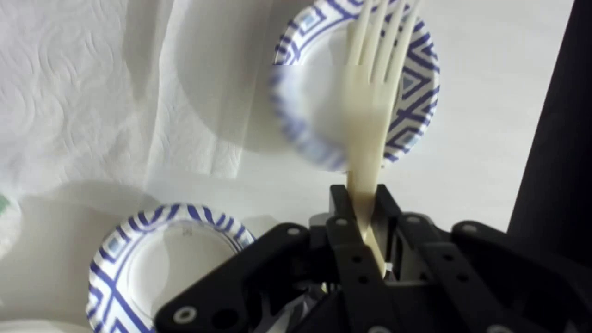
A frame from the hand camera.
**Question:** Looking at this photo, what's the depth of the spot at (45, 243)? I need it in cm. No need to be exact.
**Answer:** ~29 centimeters

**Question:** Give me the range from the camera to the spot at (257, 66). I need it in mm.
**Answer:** ~295 millimeters

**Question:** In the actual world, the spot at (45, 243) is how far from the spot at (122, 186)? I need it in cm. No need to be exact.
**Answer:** ~8 centimeters

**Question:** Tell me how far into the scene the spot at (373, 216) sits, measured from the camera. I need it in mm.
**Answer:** ~159 millimeters

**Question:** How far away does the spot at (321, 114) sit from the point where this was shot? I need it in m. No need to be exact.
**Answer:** ~0.31 meters

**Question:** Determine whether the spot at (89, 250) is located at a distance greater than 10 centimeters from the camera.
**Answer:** yes

